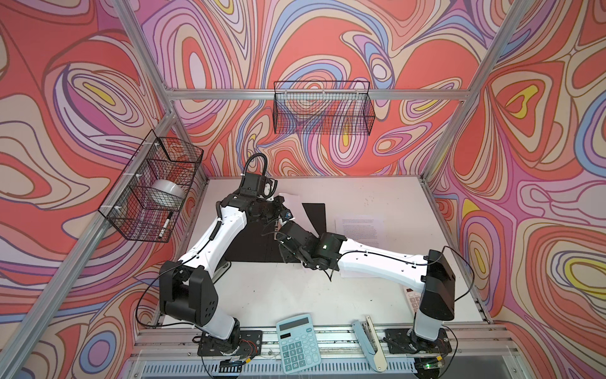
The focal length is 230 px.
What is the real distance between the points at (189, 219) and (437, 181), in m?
1.254
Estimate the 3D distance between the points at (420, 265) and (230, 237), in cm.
41.4
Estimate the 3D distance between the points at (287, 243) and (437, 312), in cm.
35.0
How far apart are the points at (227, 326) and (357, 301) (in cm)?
45.6
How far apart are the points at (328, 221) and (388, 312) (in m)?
0.430
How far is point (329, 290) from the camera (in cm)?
86.2
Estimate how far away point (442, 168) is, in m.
1.145
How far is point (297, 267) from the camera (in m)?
0.918
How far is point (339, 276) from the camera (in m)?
0.894
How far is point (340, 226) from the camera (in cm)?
103.6
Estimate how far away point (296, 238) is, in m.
0.554
